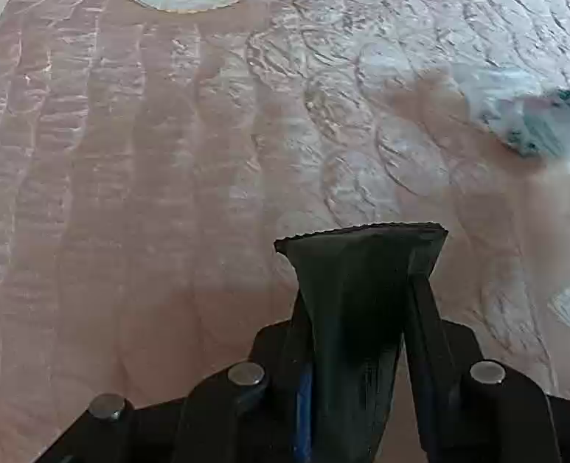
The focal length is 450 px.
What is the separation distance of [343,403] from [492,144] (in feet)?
0.515

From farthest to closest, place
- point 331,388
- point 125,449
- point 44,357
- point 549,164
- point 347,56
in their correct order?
point 347,56, point 549,164, point 44,357, point 331,388, point 125,449

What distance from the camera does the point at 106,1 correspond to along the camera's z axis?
243 mm

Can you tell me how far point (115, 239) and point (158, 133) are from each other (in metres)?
0.054

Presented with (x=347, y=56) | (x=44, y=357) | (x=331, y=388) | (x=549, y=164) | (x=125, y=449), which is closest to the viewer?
(x=125, y=449)

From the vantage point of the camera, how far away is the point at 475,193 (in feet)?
0.617

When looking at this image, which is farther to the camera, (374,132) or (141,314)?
(374,132)

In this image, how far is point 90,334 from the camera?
6.19 inches

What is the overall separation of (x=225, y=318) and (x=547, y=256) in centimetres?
13.7

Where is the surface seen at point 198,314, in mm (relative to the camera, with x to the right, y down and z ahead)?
(-32, 31, 163)

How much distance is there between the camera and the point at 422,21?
0.241m

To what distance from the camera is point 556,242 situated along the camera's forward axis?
177mm

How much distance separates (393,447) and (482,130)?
0.154 metres

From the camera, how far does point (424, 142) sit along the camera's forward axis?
0.657ft

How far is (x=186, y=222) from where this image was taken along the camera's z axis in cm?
17.9

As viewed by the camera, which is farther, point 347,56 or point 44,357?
point 347,56

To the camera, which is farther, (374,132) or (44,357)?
(374,132)

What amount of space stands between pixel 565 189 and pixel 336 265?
5.86 inches

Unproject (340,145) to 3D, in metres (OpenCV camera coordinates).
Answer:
(0.024, -0.038, 0.198)

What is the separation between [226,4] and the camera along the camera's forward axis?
0.792ft

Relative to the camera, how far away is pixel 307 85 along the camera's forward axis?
0.213m

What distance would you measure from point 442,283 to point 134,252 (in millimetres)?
121

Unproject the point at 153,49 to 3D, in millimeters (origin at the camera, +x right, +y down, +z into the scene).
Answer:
(-74, -95, 223)
